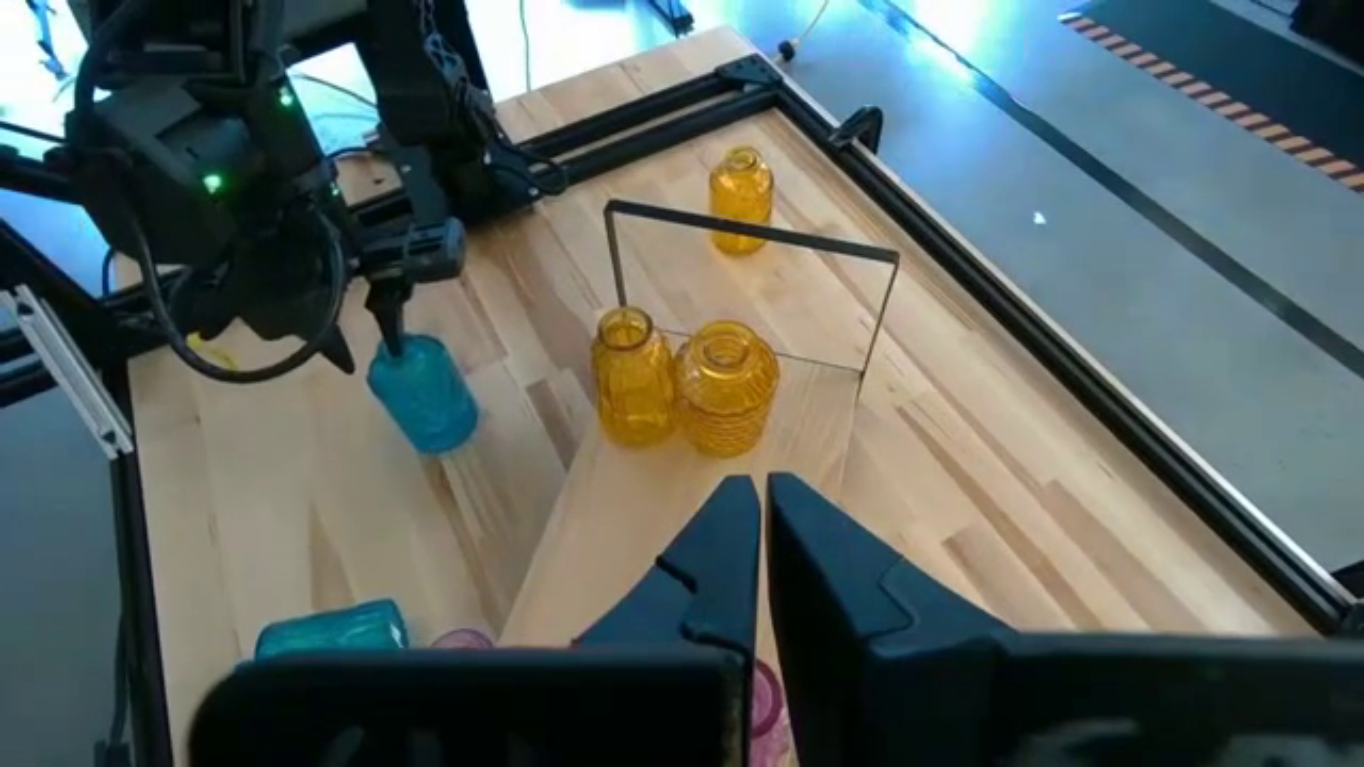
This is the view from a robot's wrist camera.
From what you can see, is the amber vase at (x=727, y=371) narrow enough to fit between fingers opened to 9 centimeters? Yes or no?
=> yes
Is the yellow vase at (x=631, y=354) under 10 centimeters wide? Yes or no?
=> yes
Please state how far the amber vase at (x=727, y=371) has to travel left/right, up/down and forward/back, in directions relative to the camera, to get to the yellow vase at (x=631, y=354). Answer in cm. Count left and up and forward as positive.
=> (6.2, 1.1, 0.4)
